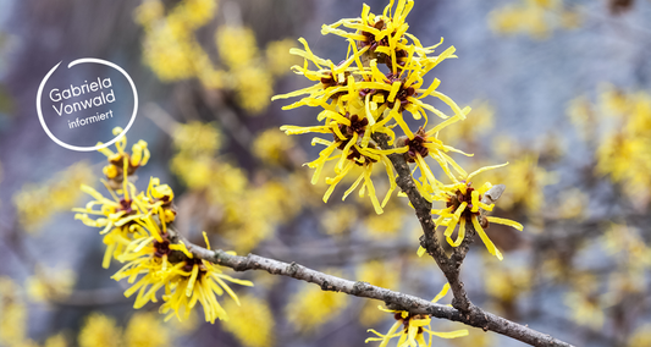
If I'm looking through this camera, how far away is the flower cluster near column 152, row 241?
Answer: ~15.3 centimetres.
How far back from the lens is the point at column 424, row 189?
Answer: ~13.3 centimetres.
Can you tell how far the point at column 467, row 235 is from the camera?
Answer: ~13.7 centimetres.
